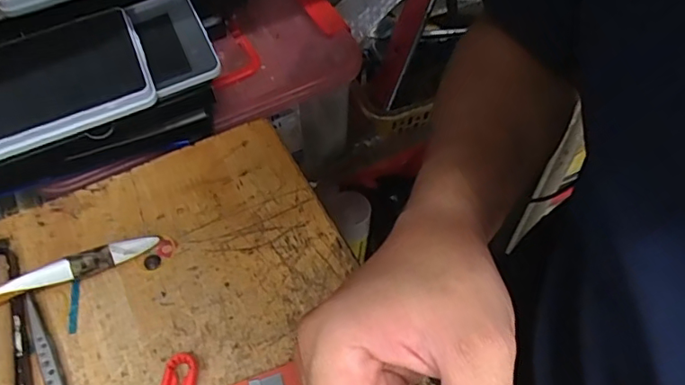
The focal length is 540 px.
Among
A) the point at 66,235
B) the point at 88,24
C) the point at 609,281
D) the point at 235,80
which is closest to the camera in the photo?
the point at 609,281

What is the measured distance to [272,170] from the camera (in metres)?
0.377

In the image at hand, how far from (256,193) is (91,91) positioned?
13.2 cm

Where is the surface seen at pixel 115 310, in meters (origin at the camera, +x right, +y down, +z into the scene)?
(-0.136, 0.071, 0.316)

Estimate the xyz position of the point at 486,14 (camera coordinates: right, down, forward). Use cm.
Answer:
(9.8, -12.2, 38.0)

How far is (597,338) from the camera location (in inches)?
12.62

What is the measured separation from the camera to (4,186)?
14.54 inches

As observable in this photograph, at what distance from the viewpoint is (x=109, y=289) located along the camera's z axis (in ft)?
1.064

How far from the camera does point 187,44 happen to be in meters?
0.407

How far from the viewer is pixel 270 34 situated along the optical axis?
1.641 ft

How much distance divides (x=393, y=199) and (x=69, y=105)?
2.109ft

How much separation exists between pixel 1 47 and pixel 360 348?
35.3cm

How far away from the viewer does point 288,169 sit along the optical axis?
378mm

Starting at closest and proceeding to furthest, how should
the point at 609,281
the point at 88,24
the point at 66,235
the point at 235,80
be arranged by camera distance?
the point at 609,281, the point at 66,235, the point at 88,24, the point at 235,80

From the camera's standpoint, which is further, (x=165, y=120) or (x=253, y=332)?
(x=165, y=120)

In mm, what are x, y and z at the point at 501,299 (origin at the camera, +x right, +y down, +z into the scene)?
(58, 40, 205)

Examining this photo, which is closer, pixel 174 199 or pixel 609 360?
pixel 609 360

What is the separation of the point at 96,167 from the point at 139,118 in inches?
2.32

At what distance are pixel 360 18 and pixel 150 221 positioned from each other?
0.341 m

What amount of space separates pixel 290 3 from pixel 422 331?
0.426 metres

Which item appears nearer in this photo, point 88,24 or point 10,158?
point 10,158

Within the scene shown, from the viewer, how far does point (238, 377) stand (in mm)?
296

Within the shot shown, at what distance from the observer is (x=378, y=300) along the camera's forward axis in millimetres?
200
